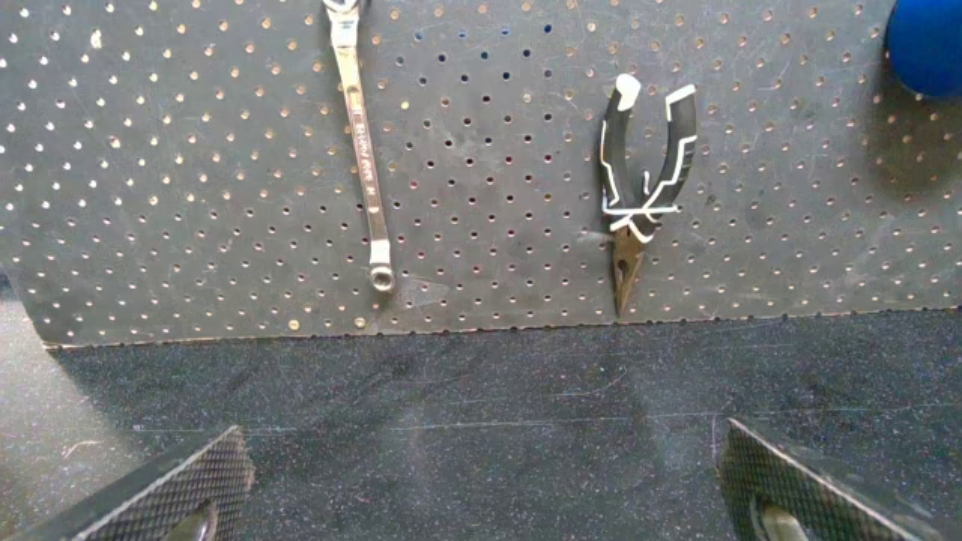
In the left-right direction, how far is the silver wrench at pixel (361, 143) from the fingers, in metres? About 0.08 metres to the left.
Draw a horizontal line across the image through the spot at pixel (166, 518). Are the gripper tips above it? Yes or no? Yes.
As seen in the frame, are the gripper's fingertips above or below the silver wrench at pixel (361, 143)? In the frame, the gripper's fingertips are below the silver wrench at pixel (361, 143).
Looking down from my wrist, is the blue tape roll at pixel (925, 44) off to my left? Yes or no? no
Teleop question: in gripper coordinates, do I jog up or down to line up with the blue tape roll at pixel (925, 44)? It's up.
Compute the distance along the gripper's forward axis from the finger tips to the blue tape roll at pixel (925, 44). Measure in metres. Roughly 0.25 metres ahead of the tips.
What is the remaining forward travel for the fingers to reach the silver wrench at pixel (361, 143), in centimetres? Around 23 centimetres forward.
